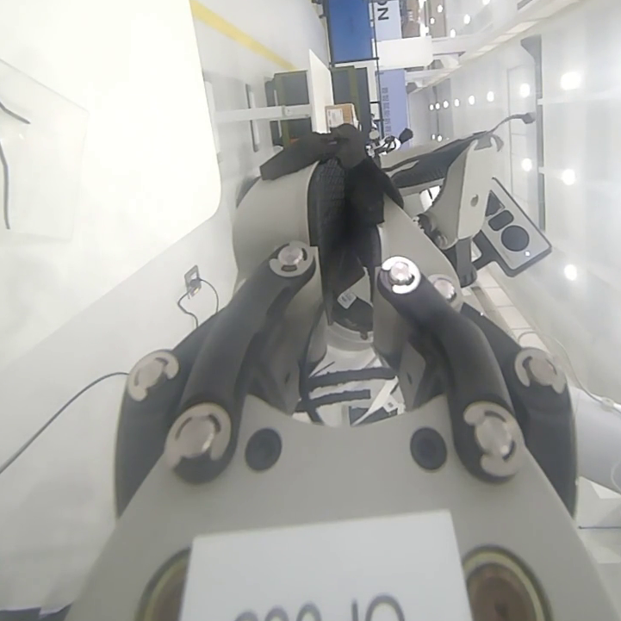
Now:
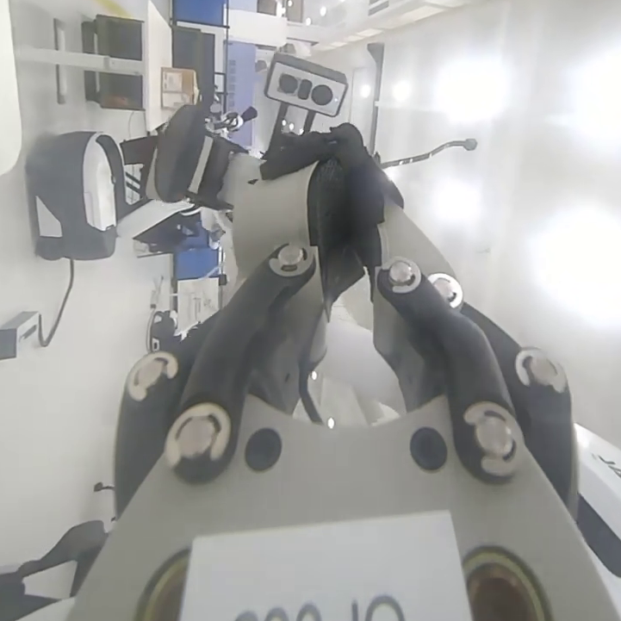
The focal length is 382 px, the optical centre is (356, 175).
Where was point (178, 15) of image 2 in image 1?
[335, 58]
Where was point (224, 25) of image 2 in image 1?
[374, 57]
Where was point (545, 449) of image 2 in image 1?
on the gripper
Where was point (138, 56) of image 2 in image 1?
[306, 100]
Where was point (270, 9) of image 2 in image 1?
[414, 32]
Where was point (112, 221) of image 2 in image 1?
hidden
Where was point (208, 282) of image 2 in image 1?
hidden
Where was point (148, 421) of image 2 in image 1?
on the gripper
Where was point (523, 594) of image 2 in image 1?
on the gripper
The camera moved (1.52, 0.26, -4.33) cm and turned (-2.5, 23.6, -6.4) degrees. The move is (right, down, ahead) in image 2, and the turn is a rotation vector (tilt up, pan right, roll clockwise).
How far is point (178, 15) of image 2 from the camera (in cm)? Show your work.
Same point in image 1: (335, 58)
Lens distortion: small
With the camera's turn undone = (335, 58) rotated by (2.5, -23.6, 6.4) degrees = (179, 14)
Disparity in x = 179 - 178 = 1 px, too small to triangulate
Depth ~ 544.1 cm
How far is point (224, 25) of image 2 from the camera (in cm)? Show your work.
Same point in image 1: (374, 57)
Lens distortion: small
With the camera's turn undone = (374, 57) rotated by (2.5, -23.6, 6.4) degrees = (225, 24)
Disparity in x = 225 - 224 = 1 px, too small to triangulate
Depth ~ 571.0 cm
